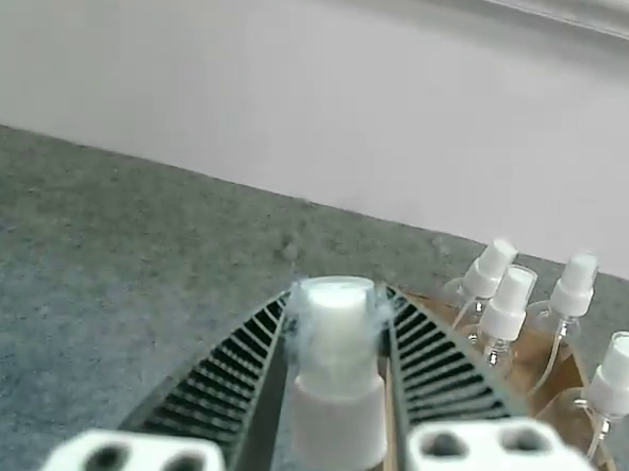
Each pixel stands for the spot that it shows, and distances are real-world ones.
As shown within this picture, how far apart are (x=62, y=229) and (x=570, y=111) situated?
46.8 centimetres

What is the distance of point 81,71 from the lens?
472 millimetres

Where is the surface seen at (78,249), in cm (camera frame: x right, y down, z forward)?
(-20.4, 1.2, 42.1)

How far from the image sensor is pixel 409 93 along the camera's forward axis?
17.29 inches

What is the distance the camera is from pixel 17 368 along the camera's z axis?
32.9cm

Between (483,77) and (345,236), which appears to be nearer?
(483,77)

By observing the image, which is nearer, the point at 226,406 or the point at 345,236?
the point at 226,406

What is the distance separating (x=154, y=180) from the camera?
0.515 meters

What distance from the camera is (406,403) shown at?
90mm

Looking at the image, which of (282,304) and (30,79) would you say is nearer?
(282,304)

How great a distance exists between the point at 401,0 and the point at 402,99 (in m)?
0.084

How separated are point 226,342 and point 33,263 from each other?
35.9cm

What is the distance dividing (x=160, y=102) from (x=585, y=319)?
18.65 inches

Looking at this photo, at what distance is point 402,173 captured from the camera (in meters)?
0.488

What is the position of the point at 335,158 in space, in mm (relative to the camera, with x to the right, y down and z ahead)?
(22, -78, 488)

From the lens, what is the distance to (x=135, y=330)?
36.9 centimetres

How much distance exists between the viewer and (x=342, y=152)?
1.584ft

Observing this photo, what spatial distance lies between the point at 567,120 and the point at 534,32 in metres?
0.090

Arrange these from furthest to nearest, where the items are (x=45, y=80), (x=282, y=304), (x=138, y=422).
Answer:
(x=45, y=80) → (x=282, y=304) → (x=138, y=422)

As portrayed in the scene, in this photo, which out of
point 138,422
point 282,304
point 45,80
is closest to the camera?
point 138,422

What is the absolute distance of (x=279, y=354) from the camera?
4.54 inches

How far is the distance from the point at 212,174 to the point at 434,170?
23.4 centimetres

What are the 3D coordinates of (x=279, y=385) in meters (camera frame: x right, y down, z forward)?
(-0.008, 0.035, 0.114)
